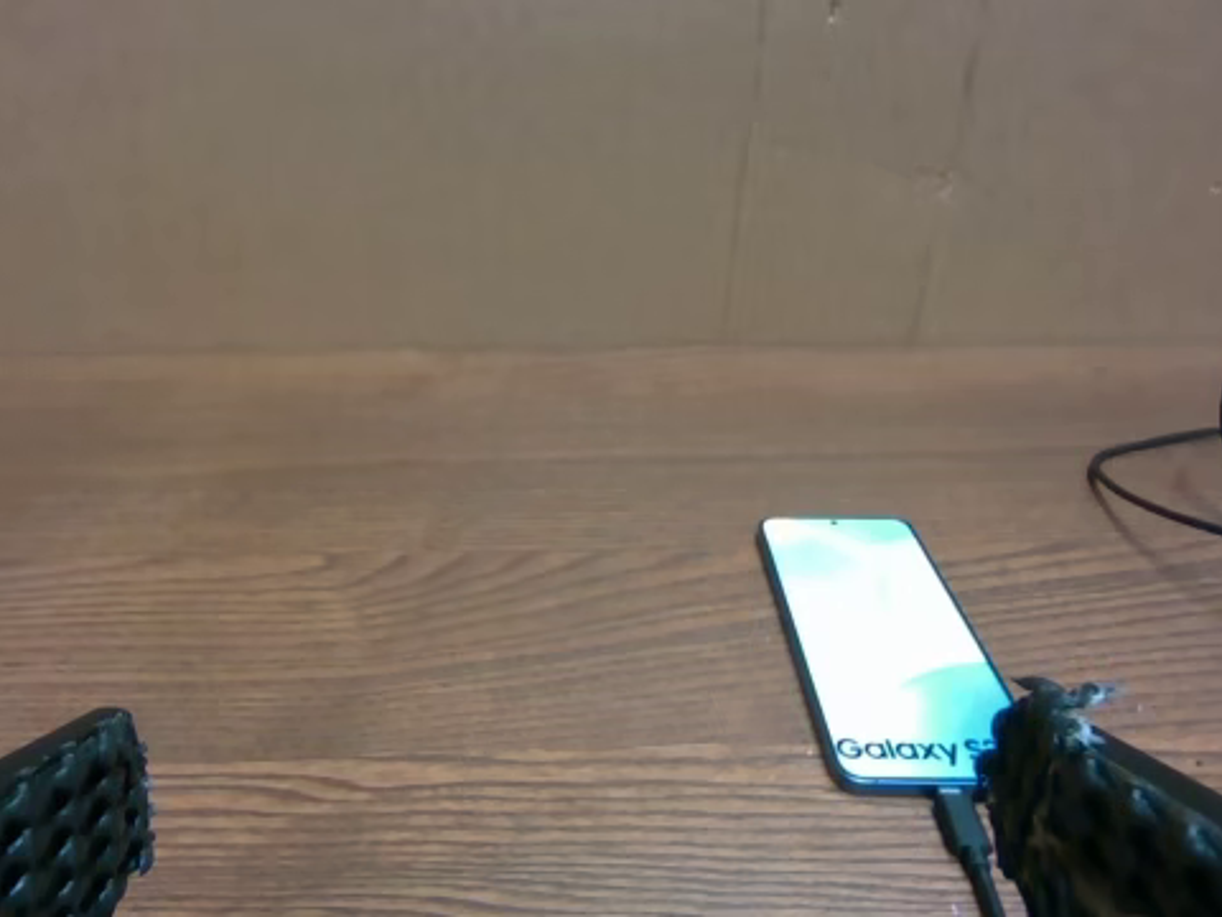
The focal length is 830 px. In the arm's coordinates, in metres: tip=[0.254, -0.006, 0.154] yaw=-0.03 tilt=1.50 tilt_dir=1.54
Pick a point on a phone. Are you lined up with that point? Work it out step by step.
Phone: at (882, 635)
Going straight down, the gripper lands: below the image
Offset right in the image ~ 0.140 m
Offset up in the image ~ 0.193 m
Image right, in the arm's axes = (cos(yaw), sin(yaw)) = (cos(-0.03), sin(-0.03)) = (1.000, -0.030)
Image up, in the arm's axes = (-sin(yaw), cos(yaw)) = (0.030, 1.000)
Move = offset right * image right + offset up * image up = 0.140 * (1.000, -0.030) + 0.193 * (0.030, 1.000) = (0.146, 0.189) m
New position = tip + move = (0.254, -0.006) + (0.146, 0.189) = (0.400, 0.183) m
Distance to move = sqrt(0.146**2 + 0.189**2) = 0.239 m
Lined up (within 0.02 m)? 0.239 >= 0.02, so no
